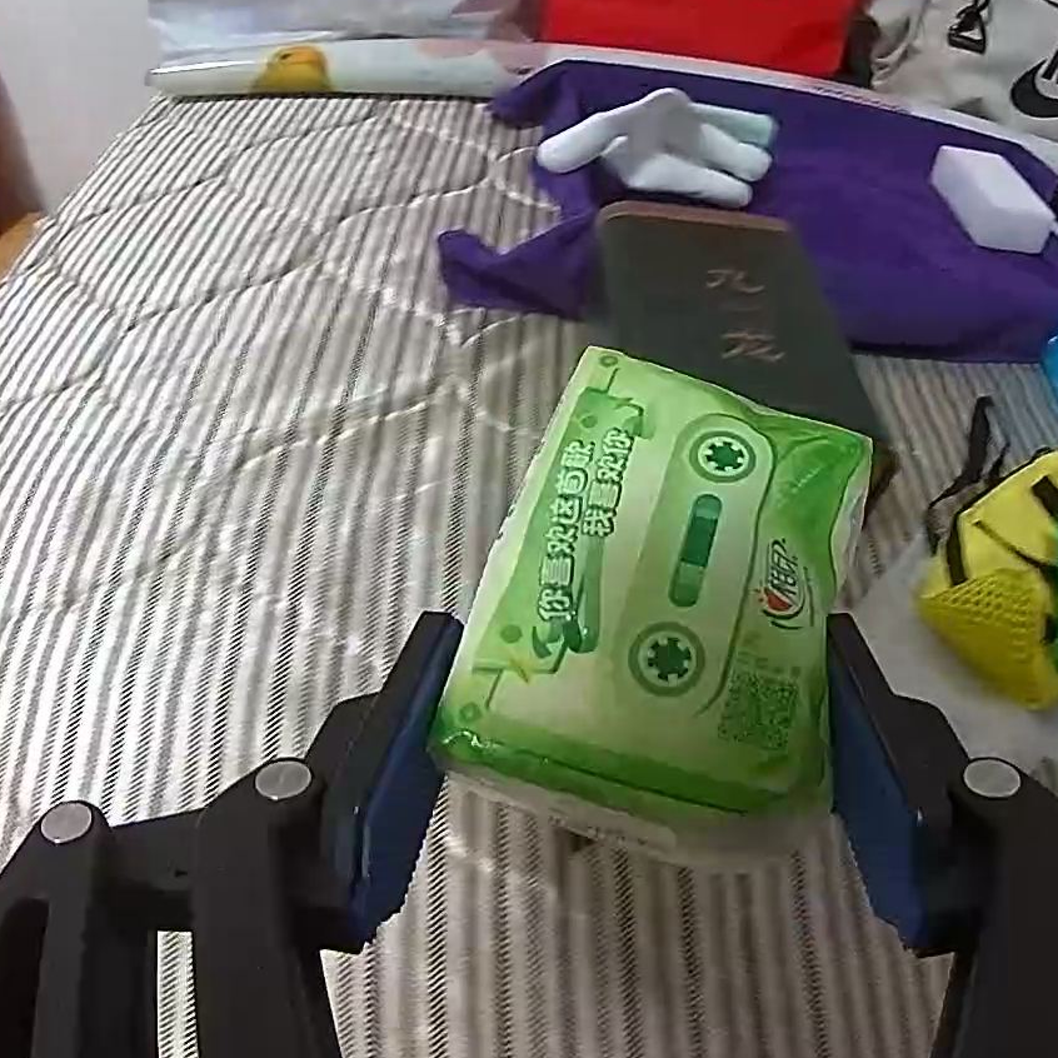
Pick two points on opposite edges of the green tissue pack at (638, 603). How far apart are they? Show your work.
Real size: about 5.1 cm
Edge pixels: (489, 555), (826, 665)
Size in the image = sqrt((826 - 489)^2 + (665 - 555)^2) = 354 px
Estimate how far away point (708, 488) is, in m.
0.114
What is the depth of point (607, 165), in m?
0.355
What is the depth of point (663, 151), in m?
0.363
